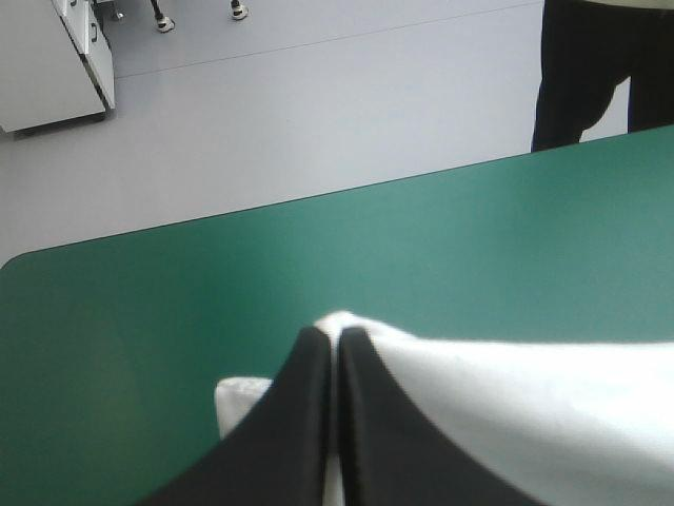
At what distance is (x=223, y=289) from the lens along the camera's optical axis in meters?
0.607

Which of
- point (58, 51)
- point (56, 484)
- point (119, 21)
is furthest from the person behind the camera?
point (119, 21)

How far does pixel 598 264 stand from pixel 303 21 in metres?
1.913

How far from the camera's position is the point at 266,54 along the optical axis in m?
2.106

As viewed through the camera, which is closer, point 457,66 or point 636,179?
point 636,179

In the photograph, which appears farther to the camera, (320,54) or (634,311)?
(320,54)

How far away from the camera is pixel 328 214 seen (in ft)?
2.173

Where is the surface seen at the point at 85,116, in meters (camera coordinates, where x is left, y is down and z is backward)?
(0.916, -0.411, -1.951)

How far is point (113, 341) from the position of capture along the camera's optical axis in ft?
1.892

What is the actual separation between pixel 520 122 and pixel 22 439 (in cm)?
163.8

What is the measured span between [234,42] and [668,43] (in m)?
1.747

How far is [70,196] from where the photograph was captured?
172.3cm

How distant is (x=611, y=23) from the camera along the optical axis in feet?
2.453

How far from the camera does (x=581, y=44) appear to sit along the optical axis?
2.602 ft

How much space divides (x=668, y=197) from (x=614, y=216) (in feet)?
0.238

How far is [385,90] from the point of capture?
6.244ft

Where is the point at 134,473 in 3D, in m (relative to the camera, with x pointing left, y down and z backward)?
(0.184, 0.230, -0.489)
